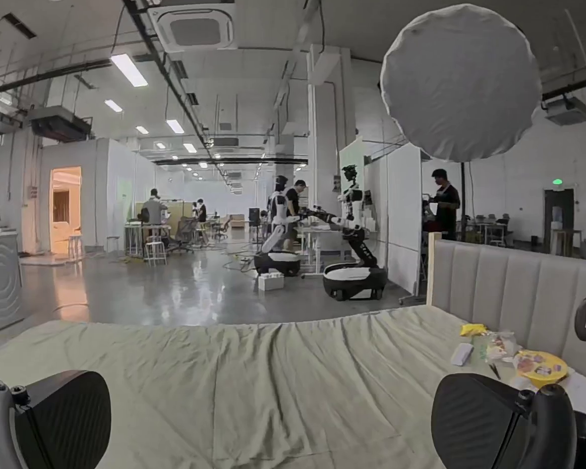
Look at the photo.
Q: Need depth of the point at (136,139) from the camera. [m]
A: The point at (136,139) has a depth from the camera of 6.90 m.
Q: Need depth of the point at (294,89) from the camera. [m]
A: The point at (294,89) has a depth from the camera of 7.02 m.
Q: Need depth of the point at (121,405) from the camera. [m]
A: The point at (121,405) has a depth from the camera of 0.57 m.
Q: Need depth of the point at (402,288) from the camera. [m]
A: The point at (402,288) has a depth from the camera of 3.45 m.
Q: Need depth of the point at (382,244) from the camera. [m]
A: The point at (382,244) has a depth from the camera of 4.00 m.
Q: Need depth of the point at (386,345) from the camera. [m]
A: The point at (386,345) has a depth from the camera of 1.00 m.
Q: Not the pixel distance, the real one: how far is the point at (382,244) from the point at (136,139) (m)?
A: The point at (382,244) and the point at (136,139) sit about 6.89 m from each other.
